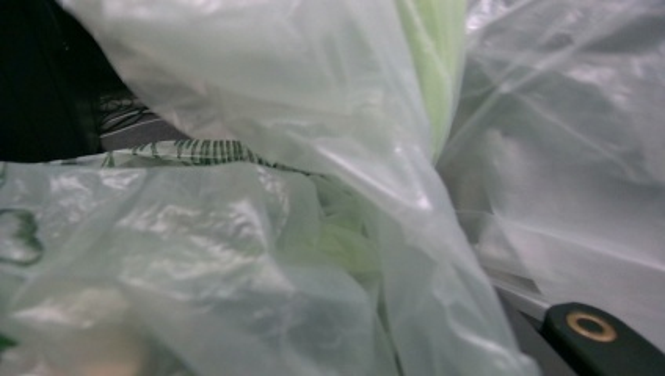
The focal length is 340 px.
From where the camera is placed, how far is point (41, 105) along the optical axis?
1.202 metres

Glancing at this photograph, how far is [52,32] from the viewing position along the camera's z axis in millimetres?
1093

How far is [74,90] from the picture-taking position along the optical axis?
131.3 centimetres

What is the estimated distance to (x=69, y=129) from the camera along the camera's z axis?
1295mm

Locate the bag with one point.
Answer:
(275,235)

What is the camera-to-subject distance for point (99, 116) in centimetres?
175.4

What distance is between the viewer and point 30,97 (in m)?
1.170

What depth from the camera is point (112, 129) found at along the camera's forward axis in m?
1.717

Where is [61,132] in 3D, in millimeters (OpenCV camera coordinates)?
(-1035, -214, 1291)

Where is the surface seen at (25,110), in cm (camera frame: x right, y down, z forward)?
(-107.8, -27.4, 118.8)

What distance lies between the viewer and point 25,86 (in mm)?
1143
